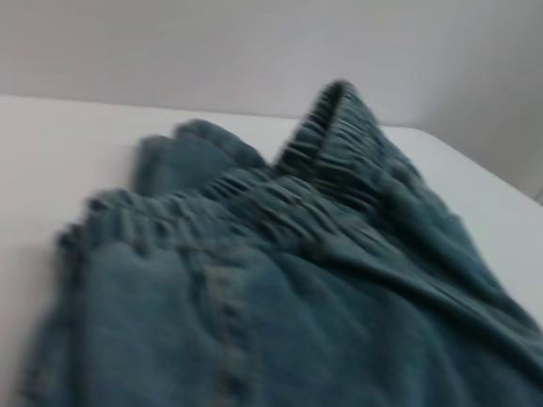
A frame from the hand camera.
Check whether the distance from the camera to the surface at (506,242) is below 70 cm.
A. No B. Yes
B. Yes
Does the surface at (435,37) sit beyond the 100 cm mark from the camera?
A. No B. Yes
A. No
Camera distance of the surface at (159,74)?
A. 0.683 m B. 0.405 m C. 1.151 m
B. 0.405 m
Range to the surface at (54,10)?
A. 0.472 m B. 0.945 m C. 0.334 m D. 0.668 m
C. 0.334 m
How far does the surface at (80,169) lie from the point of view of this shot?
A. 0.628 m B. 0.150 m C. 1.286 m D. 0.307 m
D. 0.307 m
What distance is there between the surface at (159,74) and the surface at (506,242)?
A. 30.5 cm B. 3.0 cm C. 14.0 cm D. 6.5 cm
A. 30.5 cm
